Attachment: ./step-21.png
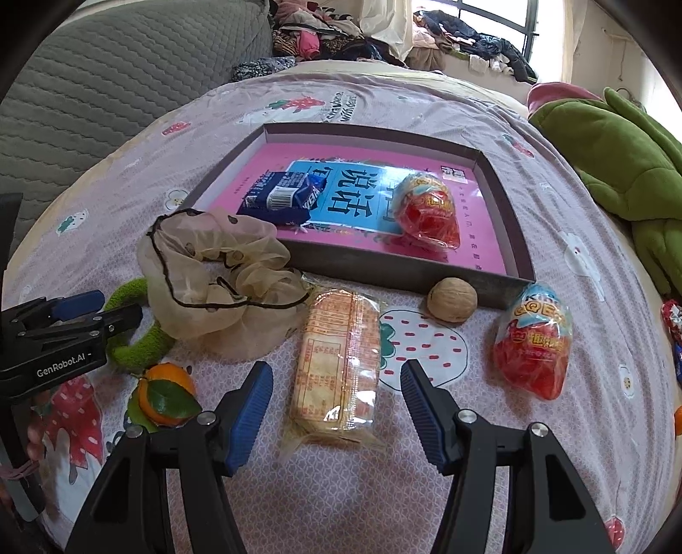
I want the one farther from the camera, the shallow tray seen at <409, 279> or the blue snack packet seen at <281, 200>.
the blue snack packet
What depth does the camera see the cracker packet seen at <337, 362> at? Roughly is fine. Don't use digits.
twelve centimetres
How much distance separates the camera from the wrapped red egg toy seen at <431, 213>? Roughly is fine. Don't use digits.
seventeen centimetres
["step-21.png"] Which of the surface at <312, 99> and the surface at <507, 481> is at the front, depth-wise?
the surface at <507, 481>
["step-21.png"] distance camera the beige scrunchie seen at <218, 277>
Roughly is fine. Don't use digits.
fifteen centimetres
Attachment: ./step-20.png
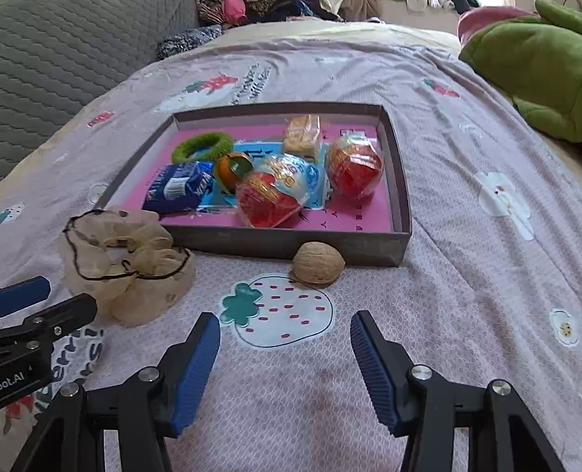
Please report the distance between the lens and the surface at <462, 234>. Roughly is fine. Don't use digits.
twenty-one centimetres
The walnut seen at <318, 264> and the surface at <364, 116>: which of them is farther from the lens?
the surface at <364, 116>
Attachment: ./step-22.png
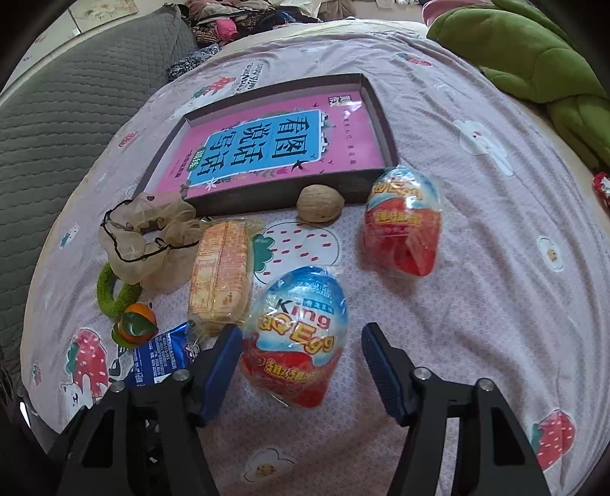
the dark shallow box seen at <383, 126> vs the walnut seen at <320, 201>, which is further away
the dark shallow box
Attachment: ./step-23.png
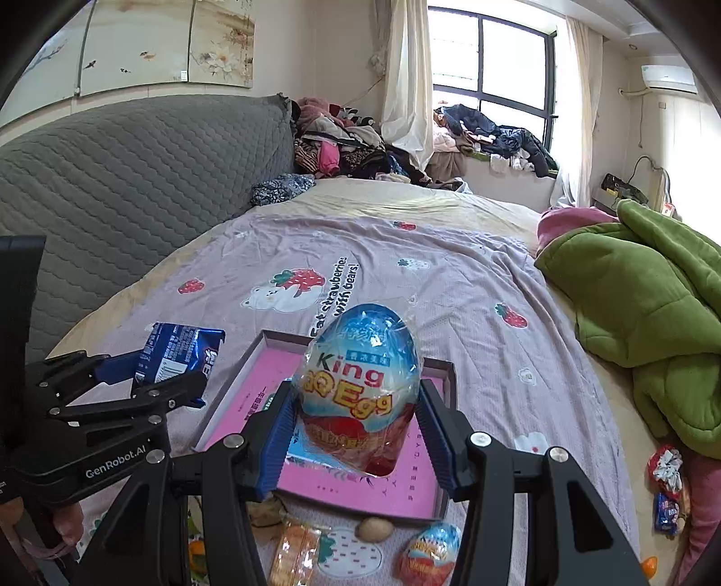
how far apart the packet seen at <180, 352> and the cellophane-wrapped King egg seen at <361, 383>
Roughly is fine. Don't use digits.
fourteen centimetres
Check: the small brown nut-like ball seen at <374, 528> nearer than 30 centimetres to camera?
yep
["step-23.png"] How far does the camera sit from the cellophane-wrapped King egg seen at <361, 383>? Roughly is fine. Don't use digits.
nine centimetres
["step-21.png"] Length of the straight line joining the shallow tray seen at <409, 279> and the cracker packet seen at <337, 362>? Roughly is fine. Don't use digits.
eight centimetres
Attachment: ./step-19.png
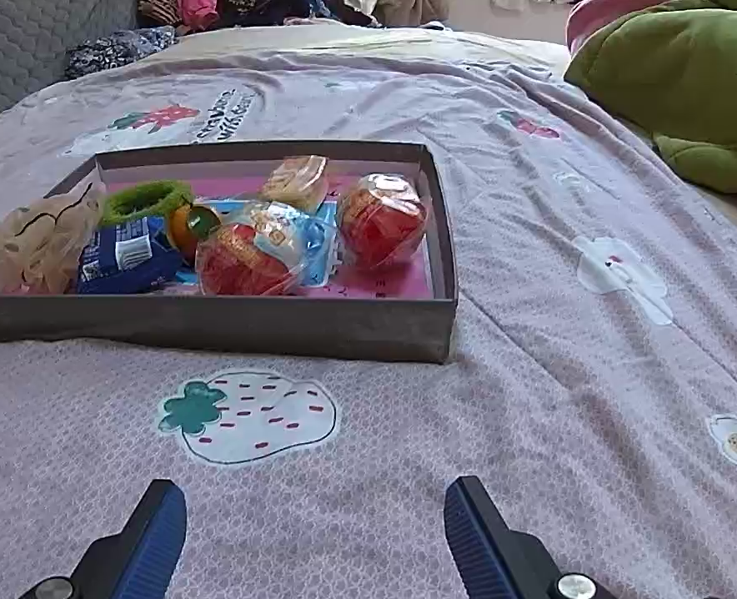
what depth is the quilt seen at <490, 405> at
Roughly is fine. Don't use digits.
twenty-two centimetres
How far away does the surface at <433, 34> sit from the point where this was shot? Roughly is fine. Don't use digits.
one hundred thirty-five centimetres
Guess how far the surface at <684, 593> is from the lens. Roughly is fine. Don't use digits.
thirteen centimetres
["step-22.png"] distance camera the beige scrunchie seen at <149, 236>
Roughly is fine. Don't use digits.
eighteen centimetres
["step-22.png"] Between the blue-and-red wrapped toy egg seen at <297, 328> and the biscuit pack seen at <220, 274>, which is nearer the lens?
the blue-and-red wrapped toy egg
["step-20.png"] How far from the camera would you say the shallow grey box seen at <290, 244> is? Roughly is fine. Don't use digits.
twenty-one centimetres
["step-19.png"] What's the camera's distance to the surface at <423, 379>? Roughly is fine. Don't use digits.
twenty-three centimetres
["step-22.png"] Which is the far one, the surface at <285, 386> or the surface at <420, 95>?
the surface at <420, 95>
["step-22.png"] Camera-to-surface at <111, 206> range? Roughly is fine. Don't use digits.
twenty-eight centimetres
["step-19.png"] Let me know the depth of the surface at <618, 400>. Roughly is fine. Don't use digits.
twenty-one centimetres
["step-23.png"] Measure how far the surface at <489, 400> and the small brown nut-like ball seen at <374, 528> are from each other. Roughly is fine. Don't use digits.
twenty-four centimetres
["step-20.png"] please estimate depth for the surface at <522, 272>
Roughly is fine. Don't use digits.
seventeen centimetres
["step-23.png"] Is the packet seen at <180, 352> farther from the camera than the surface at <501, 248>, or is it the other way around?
the surface at <501, 248>
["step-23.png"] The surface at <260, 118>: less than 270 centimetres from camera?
yep
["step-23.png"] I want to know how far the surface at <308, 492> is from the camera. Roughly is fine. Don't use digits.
twenty-six centimetres
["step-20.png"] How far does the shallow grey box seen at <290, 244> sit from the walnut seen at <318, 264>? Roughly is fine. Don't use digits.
three centimetres
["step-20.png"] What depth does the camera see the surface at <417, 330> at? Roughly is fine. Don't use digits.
seventeen centimetres
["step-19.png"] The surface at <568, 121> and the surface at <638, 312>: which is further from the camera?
the surface at <568, 121>
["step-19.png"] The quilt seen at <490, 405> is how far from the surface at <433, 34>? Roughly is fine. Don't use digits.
one hundred forty-one centimetres
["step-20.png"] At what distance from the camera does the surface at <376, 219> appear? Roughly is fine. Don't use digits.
twenty-three centimetres
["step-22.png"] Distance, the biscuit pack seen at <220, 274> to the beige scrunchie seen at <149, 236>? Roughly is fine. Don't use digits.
ten centimetres
